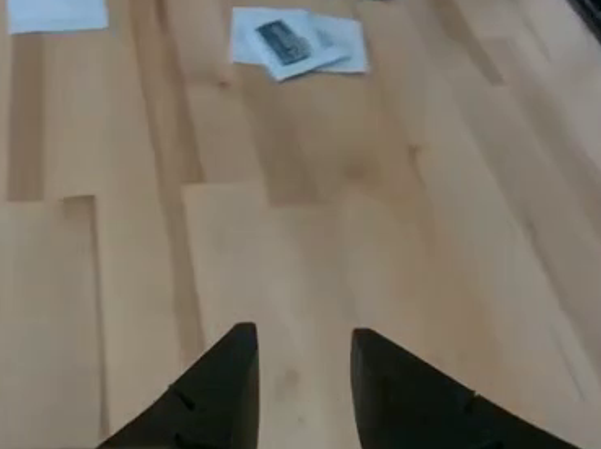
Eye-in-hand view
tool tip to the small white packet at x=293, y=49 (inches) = 11
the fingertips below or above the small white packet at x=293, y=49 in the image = below
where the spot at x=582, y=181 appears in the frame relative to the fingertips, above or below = above
